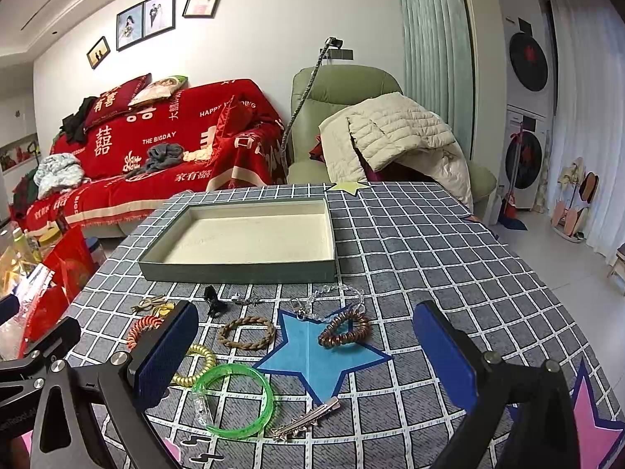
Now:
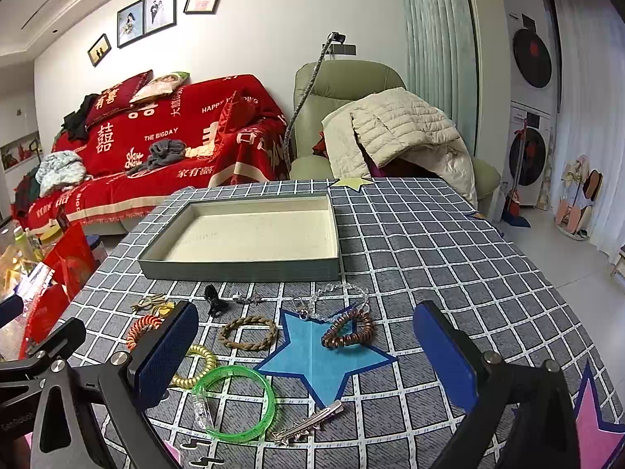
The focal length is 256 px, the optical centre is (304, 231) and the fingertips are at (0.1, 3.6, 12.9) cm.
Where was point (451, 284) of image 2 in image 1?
[445, 285]
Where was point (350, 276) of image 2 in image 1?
[346, 277]
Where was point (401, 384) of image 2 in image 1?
[396, 381]
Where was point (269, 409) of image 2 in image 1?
[268, 406]
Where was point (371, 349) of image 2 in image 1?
[367, 348]
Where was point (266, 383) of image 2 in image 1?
[265, 381]
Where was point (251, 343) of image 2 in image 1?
[250, 342]
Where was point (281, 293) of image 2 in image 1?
[279, 294]
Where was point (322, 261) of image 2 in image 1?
[319, 263]
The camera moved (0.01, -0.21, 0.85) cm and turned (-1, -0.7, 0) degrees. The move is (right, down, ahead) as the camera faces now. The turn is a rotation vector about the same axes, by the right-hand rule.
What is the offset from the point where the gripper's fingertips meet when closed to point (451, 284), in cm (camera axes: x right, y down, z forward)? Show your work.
Same point in image 1: (445, 285)
Lens distortion: too large to triangulate
Depth ~ 28.9 cm
Right of the camera ~ 19.2 cm
Down from the camera ~ 7.0 cm
Offset = (right, down, depth) - fingertips = (19.2, 7.0, 28.9) - (0.1, 3.6, 12.9) = (19.1, 3.4, 16.0) cm
Would closing now pinch that exact spot? no
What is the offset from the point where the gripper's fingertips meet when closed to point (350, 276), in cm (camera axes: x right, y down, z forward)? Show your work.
Same point in image 1: (346, 277)
Lens distortion: small
Corrected for the turn = (346, 277) rotated by (1, 0.7, 0) degrees = (349, 272)
Shift in y = 272 - 276 = -4 px, too small to triangulate
Depth ~ 32.5 cm
Right of the camera ~ 6.0 cm
Down from the camera ~ 5.9 cm
Offset = (right, down, depth) - fingertips = (6.0, 5.9, 32.5) - (0.1, 3.6, 12.9) = (5.9, 2.3, 19.6) cm
Would closing now pinch that exact spot? no
